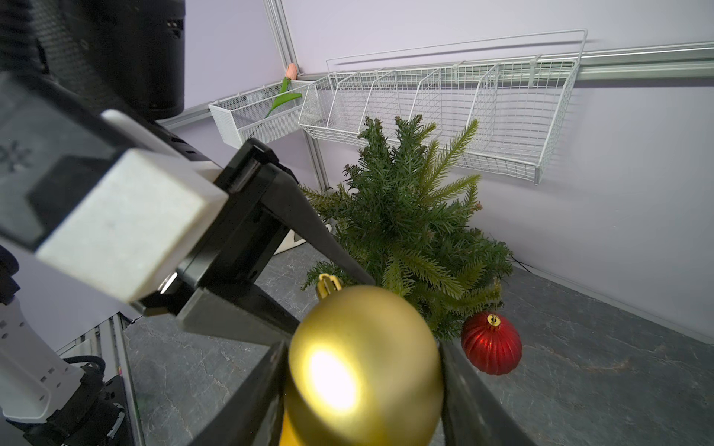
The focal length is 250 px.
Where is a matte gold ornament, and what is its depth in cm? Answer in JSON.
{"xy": [363, 367], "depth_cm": 7.1}
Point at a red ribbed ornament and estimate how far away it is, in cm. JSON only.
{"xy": [491, 344], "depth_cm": 24.0}
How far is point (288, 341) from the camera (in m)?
0.137
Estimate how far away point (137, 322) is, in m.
0.648
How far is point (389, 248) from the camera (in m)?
0.302
